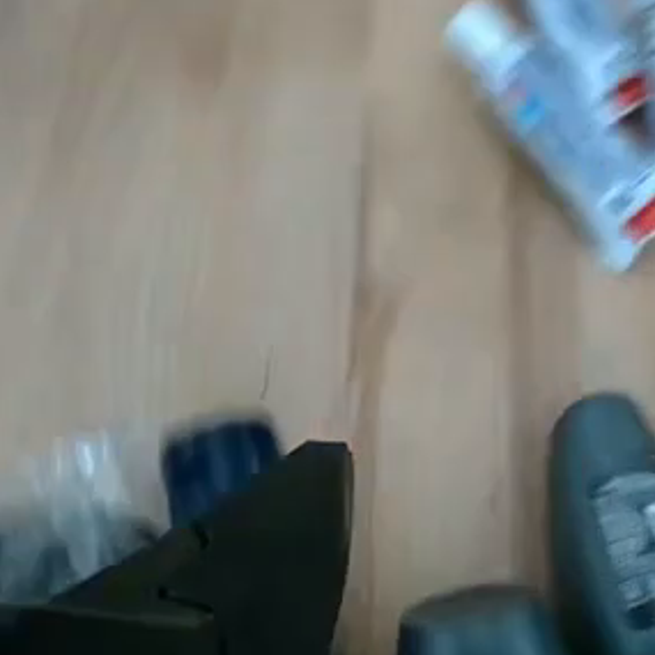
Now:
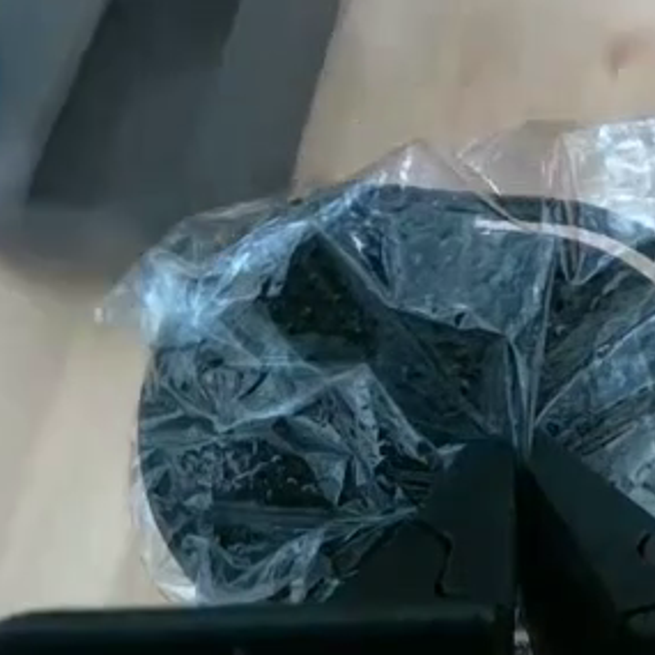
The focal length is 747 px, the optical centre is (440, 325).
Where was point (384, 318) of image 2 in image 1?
moved
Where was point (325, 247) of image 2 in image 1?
moved
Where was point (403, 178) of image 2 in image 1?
moved
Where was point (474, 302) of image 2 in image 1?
moved
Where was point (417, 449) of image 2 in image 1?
moved
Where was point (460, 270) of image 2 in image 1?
moved
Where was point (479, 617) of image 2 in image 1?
on the gripper
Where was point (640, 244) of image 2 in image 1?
moved
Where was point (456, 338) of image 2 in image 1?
moved
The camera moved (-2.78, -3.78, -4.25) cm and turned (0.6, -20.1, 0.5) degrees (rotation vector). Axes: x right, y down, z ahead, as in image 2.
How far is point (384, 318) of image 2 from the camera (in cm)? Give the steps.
Same point in image 1: it moved, so can't triangulate
Estimated depth ≈ 11.6 cm
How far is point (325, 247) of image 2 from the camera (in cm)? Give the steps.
Same point in image 1: it moved, so can't triangulate
Estimated depth ≈ 11.9 cm
